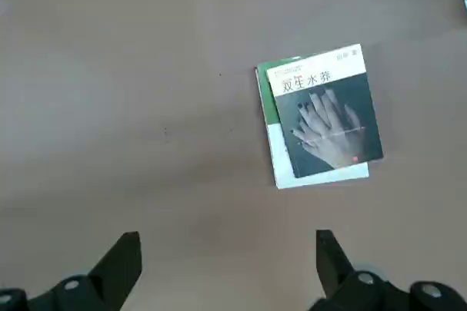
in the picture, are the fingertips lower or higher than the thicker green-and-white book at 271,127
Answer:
lower
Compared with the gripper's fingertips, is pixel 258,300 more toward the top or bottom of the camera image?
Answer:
bottom
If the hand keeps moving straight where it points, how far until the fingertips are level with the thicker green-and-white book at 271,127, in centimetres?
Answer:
40
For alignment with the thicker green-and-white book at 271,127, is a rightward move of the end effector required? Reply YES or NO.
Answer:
YES
